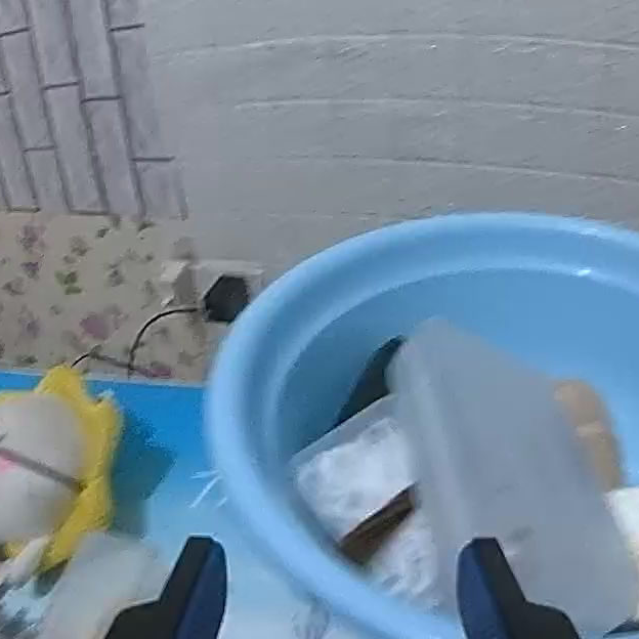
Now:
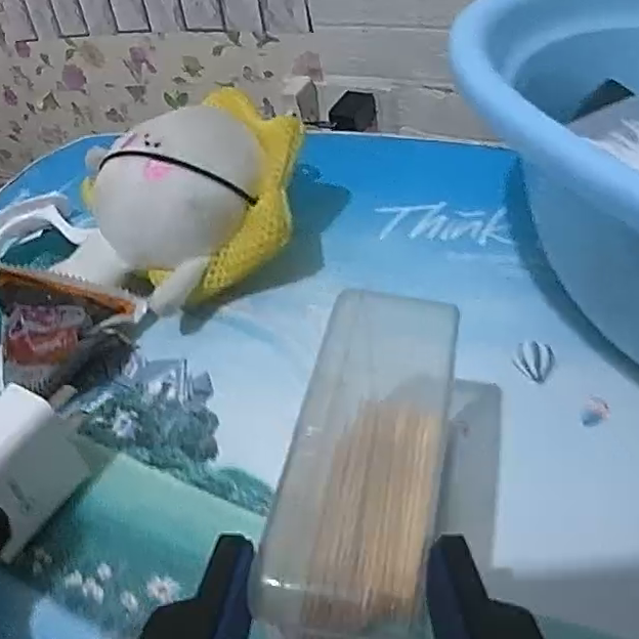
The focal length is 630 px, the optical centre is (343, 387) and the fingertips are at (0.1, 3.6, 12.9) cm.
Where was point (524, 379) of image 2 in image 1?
out of view
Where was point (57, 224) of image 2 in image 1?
out of view
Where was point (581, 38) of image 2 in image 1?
[360, 307]
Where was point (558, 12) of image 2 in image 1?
[335, 290]
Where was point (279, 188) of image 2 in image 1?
[102, 476]
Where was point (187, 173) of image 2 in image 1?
[24, 469]
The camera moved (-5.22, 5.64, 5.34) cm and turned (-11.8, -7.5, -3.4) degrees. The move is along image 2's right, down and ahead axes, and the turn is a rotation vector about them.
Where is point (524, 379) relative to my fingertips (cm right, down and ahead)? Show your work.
Same point in image 1: out of view, so can't triangulate
Estimated depth ≈ 21.0 cm
Right of the camera ≈ 6.2 cm
Down from the camera ≈ -0.3 cm
From the fingertips = (right, down, depth) - fingertips = (6.2, -0.3, 21.0) - (0.1, 3.6, 12.9) = (6.1, -3.9, 8.1) cm
Between the fingers? no
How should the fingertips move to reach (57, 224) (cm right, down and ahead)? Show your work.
Same point in image 1: out of view, so can't triangulate
Estimated depth ≈ 30.8 cm
Right of the camera ≈ -15.5 cm
Down from the camera ≈ -8.8 cm
From the fingertips = (right, down, depth) - fingertips = (-15.5, -8.8, 30.8) - (0.1, 3.6, 12.9) = (-15.6, -12.4, 17.9) cm
Between the fingers? no
